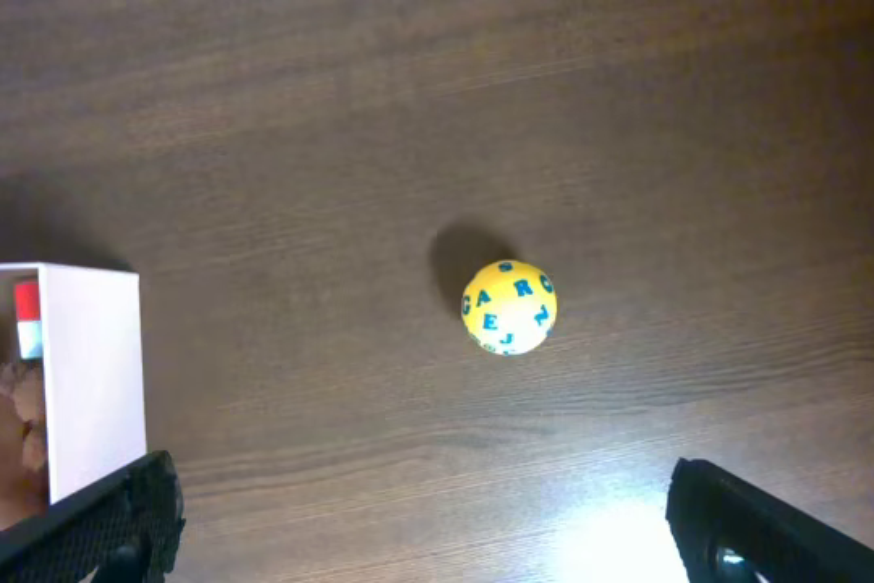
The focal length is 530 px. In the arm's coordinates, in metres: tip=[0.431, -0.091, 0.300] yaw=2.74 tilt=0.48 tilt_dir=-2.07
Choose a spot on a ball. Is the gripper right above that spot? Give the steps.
Ball: pixel (510, 306)
Where the gripper would land: (413, 356)
Offset right in the picture ≈ 0.061 m
Offset up in the picture ≈ 0.037 m
Picture right, in the arm's axes = (cos(yaw), sin(yaw)) = (cos(2.74), sin(2.74)) = (-0.920, 0.391)
Picture up, in the arm's axes = (-sin(yaw), cos(yaw)) = (-0.391, -0.920)
Move = offset right * picture right + offset up * picture up = 0.061 * (-0.920, 0.391) + 0.037 * (-0.391, -0.920) = (-0.071, -0.010) m
Goal = tip + move = (0.431, -0.091) + (-0.071, -0.010) = (0.360, -0.101) m
Length of the move = sqrt((-0.071)^2 + (-0.010)^2) = 0.072 m
Lined up (within 0.02 m)? 0.072 >= 0.02, so no
